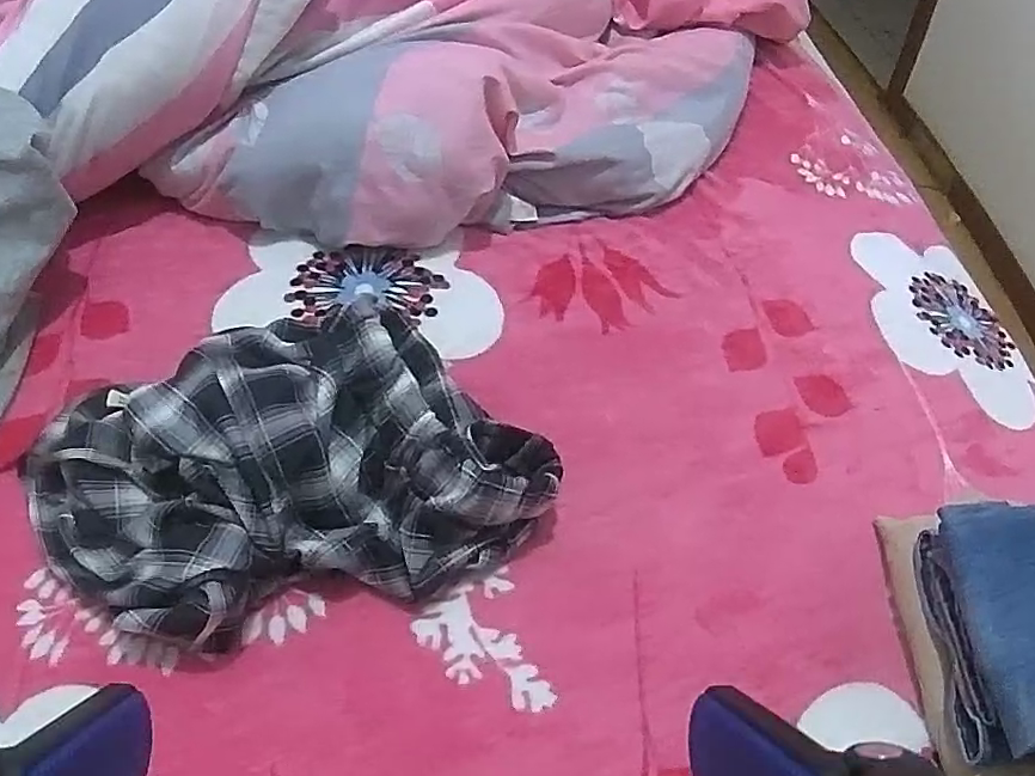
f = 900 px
**Question:** What distance separates the pink flowered blanket located at 763,366 from the camera in cm?
**Answer:** ~73.5 cm.

**Question:** What's your best estimate of how long the black-and-white plaid garment located at 292,447 is in cm?
**Answer:** ~34.2 cm.

